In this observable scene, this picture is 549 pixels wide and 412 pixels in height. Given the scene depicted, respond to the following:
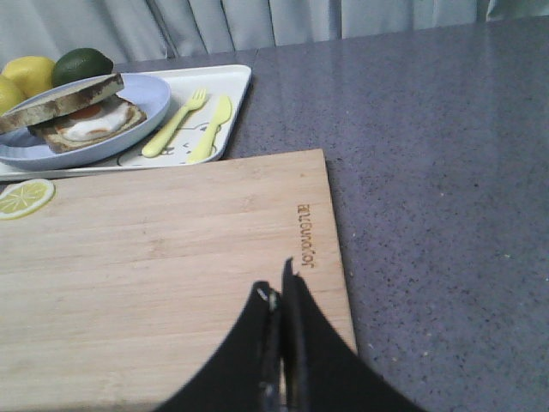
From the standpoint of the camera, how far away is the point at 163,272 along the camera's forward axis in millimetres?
313

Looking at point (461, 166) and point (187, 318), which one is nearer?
point (187, 318)

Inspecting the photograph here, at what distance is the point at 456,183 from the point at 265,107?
0.262 meters

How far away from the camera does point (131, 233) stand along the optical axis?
0.353 meters

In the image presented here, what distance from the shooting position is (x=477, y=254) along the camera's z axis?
306 mm

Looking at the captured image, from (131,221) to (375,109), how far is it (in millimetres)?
304

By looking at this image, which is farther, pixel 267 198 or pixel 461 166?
pixel 461 166

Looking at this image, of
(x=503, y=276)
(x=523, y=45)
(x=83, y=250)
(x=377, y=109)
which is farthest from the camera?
(x=523, y=45)

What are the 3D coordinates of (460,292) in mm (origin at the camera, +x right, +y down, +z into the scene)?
(125, 64, 283)

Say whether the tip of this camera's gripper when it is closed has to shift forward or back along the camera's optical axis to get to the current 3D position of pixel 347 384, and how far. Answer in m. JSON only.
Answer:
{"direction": "back", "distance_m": 0.049}

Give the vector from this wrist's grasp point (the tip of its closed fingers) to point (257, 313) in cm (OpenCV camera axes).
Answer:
(-0.6, -0.6, -2.4)

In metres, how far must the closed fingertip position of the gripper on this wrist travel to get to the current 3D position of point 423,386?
0.163

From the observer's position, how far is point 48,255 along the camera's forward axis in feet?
1.134

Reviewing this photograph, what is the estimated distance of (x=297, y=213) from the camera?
0.344 m

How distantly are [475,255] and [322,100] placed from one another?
29.5cm

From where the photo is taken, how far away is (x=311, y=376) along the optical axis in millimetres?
70

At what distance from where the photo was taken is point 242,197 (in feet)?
1.216

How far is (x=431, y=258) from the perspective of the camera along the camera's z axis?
309mm

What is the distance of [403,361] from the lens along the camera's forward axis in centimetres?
25.0

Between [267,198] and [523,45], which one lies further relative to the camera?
[523,45]

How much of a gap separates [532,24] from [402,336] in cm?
59.9

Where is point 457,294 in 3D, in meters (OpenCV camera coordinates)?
(0.123, 0.065, 0.282)

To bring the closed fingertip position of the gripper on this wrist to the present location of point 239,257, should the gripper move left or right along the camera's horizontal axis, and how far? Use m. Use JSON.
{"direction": "left", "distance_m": 0.027}

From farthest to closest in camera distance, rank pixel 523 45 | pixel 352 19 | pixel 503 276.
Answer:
1. pixel 352 19
2. pixel 523 45
3. pixel 503 276

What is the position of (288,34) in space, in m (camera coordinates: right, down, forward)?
(0.028, -0.270, 0.711)

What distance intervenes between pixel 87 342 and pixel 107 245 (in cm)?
9.1

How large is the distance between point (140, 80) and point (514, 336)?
22.23 inches
